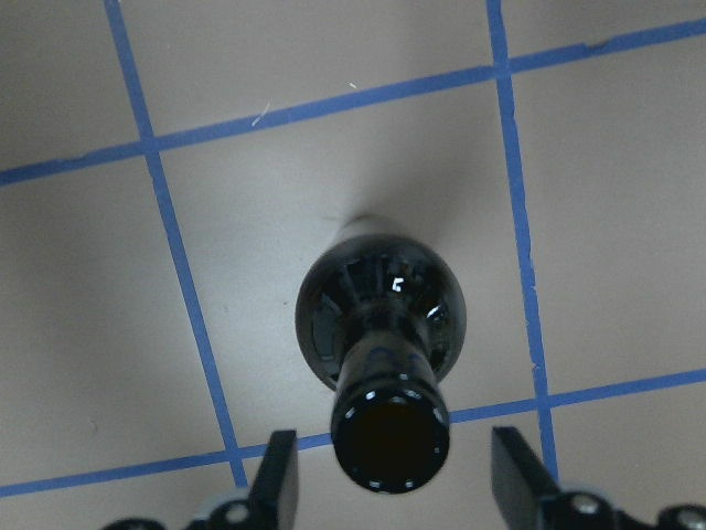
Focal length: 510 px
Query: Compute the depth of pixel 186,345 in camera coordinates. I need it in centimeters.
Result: It's roughly 38.0 cm from the lens.
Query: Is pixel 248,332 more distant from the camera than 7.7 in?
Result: Yes
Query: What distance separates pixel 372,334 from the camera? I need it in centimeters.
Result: About 18.5 cm from the camera.
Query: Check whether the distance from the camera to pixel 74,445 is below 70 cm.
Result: Yes
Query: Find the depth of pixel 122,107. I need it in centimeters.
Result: Approximately 34.3 cm.
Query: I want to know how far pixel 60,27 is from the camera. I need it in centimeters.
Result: I'd estimate 33.2 cm.
